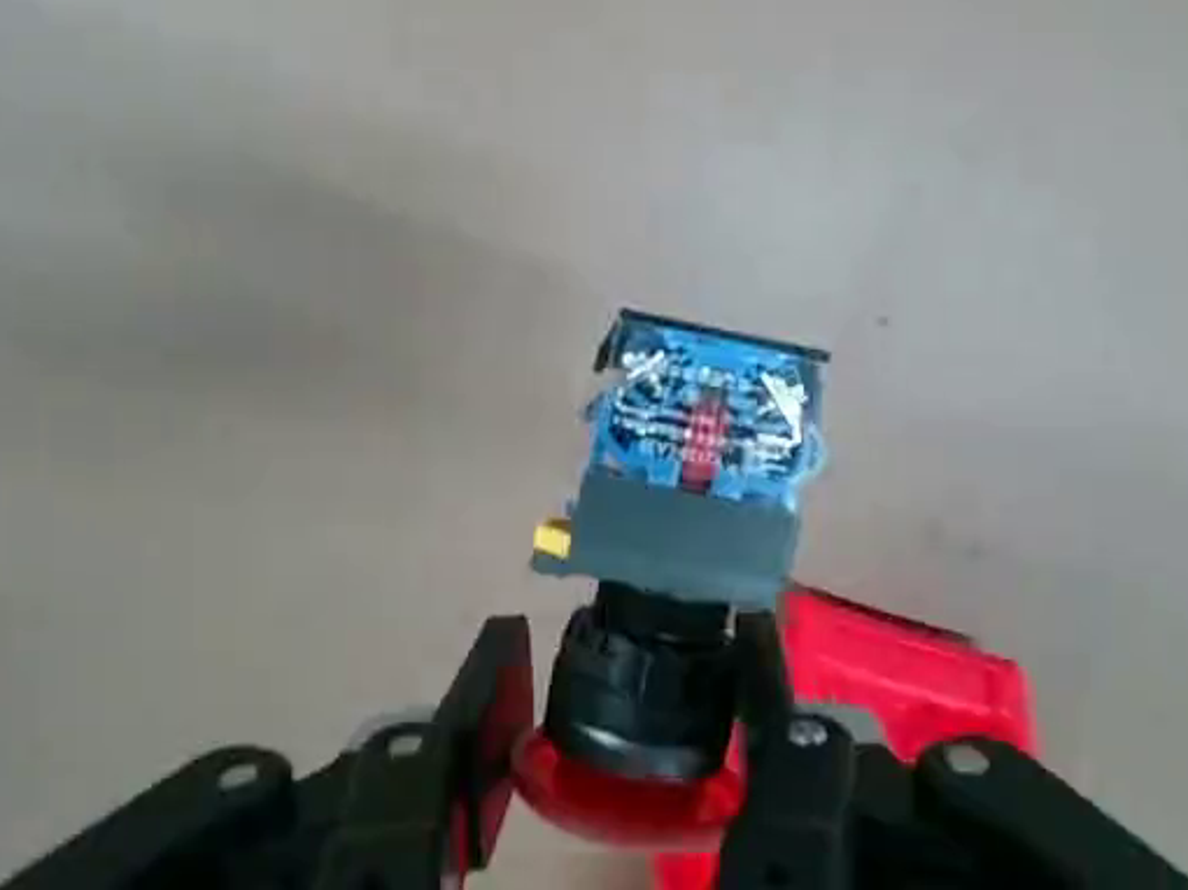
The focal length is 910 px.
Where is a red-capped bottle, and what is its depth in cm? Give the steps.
Location: (665, 669)
Opposite edges: (614, 841), (664, 599)
Span in pixels = sqrt((664 - 614)**2 + (841 - 599)**2) = 247 px
Actual span ~ 3.3 cm
Distance from the camera = focal length * actual span / span in pixels = 910 * 3.3 / 247 = 12.2 cm
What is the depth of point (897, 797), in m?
0.102
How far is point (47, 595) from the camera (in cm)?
34.5
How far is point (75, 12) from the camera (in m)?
0.312
